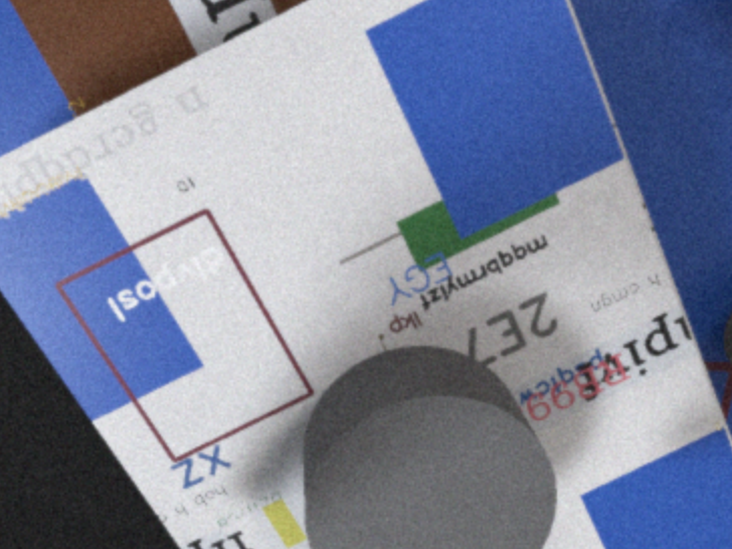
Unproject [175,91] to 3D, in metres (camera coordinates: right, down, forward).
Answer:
(-0.035, -0.034, 0.155)

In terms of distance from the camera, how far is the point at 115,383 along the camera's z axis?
0.562ft

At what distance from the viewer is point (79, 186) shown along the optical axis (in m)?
0.159

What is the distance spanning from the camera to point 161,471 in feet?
0.584

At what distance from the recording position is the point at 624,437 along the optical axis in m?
0.186

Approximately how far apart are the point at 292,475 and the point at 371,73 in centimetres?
8.7

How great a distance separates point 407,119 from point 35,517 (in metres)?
1.166

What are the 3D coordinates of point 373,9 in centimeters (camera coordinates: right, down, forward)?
(0.1, -4.9, 15.4)

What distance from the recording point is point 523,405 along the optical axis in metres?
0.181

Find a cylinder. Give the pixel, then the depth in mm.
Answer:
(425, 483), 157 mm

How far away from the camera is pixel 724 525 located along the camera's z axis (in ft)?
0.642

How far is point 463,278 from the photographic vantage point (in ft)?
0.561

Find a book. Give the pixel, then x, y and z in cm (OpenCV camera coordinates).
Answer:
(358, 244), at (-0.1, -0.6, 16.7)

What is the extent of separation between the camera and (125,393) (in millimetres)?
172
